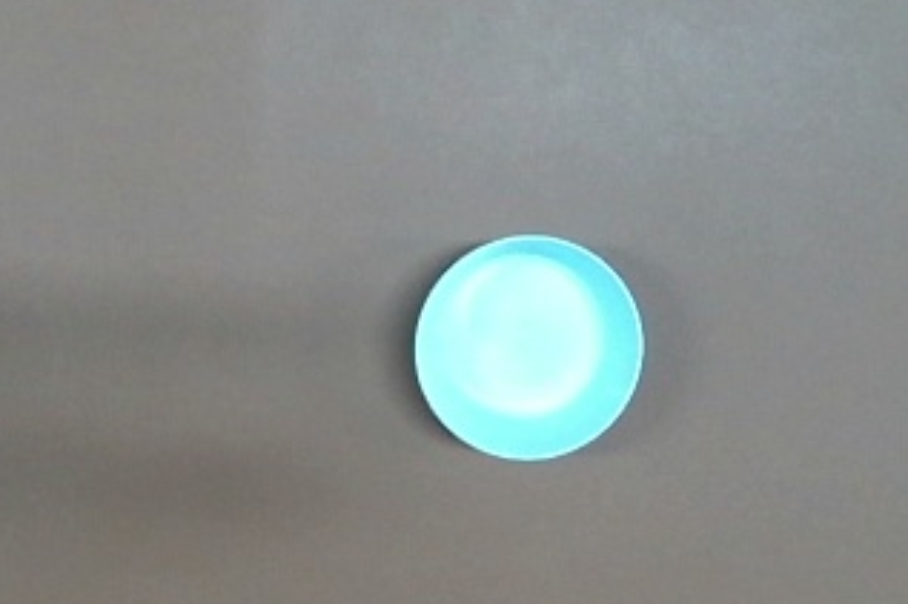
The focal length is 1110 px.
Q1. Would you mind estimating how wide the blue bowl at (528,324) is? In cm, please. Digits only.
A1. 12.2

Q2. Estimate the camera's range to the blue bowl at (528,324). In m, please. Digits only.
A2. 0.624

